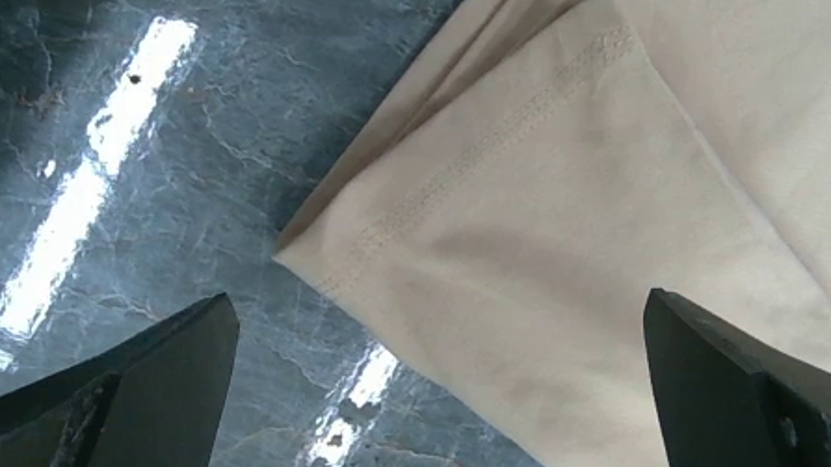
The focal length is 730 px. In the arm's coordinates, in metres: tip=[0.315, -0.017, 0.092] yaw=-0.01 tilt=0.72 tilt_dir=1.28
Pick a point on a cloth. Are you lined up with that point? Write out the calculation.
Cloth: pixel (729, 84)
Spot straight below the gripper: (385, 242)
Error right in the picture ~ 0.119 m
Error up in the picture ~ 0.045 m
Picture right, in the arm's axes = (cos(yaw), sin(yaw)) = (cos(-0.01), sin(-0.01)) = (1.000, -0.010)
Picture up, in the arm's axes = (-sin(yaw), cos(yaw)) = (0.010, 1.000)
Move = error right * picture right + error up * picture up = 0.119 * (1.000, -0.010) + 0.045 * (0.010, 1.000) = (0.119, 0.044) m
Goal = tip + move = (0.315, -0.017) + (0.119, 0.044) = (0.434, 0.027) m
Distance to move = sqrt(0.119**2 + 0.044**2) = 0.127 m
Lined up (within 0.02 m)? 0.127 >= 0.02, so no
